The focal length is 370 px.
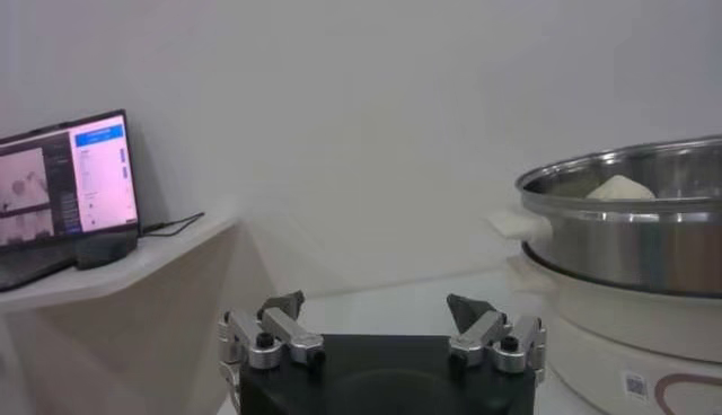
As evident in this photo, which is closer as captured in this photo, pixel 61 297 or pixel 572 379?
pixel 572 379

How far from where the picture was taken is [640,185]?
1.404ft

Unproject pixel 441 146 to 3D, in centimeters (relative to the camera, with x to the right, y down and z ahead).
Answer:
(14.5, -11.6, 68.3)

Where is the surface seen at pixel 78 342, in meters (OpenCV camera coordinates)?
(-0.696, 0.326, 0.899)

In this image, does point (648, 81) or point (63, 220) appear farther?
point (63, 220)

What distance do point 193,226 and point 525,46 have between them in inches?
26.44

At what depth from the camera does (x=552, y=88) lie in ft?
2.08

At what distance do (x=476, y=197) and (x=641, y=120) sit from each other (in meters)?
0.30

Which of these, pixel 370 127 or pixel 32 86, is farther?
pixel 32 86

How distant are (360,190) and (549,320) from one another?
0.41 meters

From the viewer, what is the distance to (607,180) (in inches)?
17.43

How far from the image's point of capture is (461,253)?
720 mm

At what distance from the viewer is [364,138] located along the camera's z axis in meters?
0.70

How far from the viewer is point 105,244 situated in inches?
21.66

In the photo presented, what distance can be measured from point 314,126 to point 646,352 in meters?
0.59

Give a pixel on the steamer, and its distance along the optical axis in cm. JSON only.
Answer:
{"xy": [632, 238], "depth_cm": 28.3}

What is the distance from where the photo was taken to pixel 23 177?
0.78 meters

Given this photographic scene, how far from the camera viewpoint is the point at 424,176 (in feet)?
2.30
